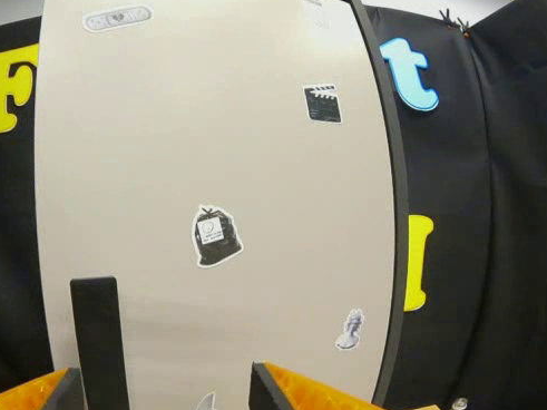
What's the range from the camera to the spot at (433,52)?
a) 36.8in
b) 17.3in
a
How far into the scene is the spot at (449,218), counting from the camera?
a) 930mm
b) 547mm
a
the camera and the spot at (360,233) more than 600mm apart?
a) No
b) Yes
a
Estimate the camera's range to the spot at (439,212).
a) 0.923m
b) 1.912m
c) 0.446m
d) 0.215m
a
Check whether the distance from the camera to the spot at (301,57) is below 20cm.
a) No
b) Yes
a
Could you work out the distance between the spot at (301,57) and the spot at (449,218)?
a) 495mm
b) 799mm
b
